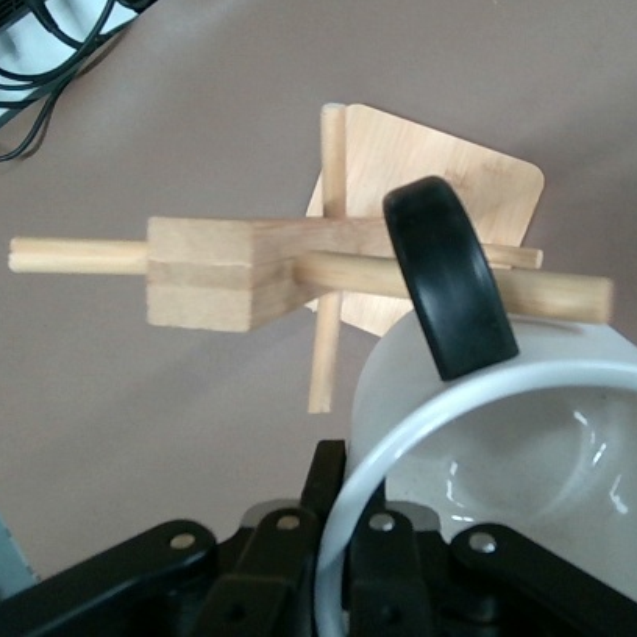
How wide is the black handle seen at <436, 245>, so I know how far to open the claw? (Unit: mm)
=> roughly 15 mm
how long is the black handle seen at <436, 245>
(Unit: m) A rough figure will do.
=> roughly 0.04 m
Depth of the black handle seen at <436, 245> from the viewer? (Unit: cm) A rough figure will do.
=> roughly 11 cm
